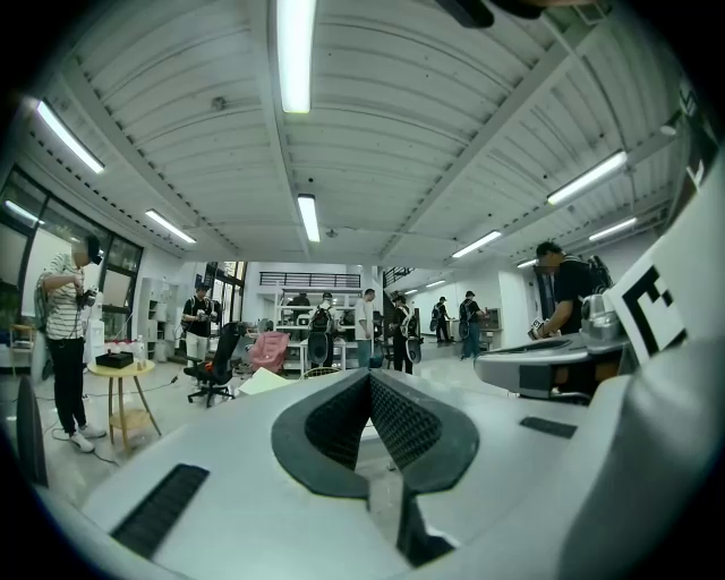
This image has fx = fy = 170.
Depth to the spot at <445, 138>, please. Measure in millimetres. 1272 mm
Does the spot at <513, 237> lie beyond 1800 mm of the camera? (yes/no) yes
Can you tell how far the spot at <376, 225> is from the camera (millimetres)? 2995 mm
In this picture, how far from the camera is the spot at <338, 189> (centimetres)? 204.2 cm
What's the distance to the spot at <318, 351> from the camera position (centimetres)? 234.3 cm
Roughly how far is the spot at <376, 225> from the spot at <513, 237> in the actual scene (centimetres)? 311.5 cm
